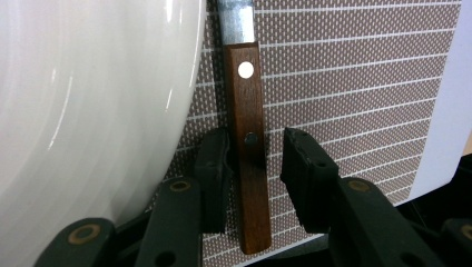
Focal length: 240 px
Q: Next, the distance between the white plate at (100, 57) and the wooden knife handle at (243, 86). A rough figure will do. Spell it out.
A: five centimetres
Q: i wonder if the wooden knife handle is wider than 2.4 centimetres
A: no
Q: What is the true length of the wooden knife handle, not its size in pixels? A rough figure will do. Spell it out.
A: eight centimetres
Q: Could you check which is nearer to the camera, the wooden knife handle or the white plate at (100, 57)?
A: the white plate
